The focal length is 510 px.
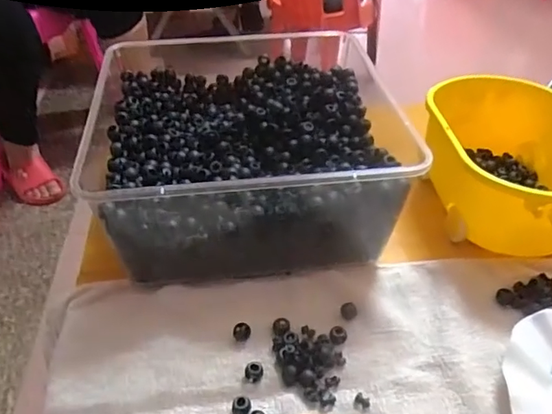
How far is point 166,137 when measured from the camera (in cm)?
55.7

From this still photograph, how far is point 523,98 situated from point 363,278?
0.31m

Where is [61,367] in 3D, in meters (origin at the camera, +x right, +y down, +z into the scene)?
(-0.187, 0.140, 0.449)

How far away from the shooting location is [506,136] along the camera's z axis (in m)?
0.65

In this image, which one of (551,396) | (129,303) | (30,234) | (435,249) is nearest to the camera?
(551,396)

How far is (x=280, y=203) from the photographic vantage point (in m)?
0.46

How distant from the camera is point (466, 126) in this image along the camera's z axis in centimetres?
67.9

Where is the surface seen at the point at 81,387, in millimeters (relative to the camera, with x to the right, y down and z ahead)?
(-163, 152, 432)

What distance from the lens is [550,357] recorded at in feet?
1.46

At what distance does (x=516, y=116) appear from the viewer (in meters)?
0.63

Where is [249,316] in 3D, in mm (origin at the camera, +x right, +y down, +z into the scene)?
(-25, 103, 483)

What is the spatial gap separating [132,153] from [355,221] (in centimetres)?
23.6

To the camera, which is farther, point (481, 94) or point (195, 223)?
point (481, 94)

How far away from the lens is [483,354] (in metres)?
0.46

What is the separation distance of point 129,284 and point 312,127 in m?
0.26

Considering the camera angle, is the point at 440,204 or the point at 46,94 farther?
the point at 46,94

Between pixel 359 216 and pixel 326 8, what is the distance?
50.05 inches

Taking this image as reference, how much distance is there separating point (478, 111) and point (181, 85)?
38.1 cm

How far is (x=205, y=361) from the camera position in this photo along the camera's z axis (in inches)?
17.78

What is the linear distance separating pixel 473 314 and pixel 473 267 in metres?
0.06

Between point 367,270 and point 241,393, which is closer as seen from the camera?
point 241,393

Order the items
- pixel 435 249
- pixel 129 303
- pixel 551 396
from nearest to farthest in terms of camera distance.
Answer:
1. pixel 551 396
2. pixel 129 303
3. pixel 435 249

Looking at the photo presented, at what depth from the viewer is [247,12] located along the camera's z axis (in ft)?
6.88
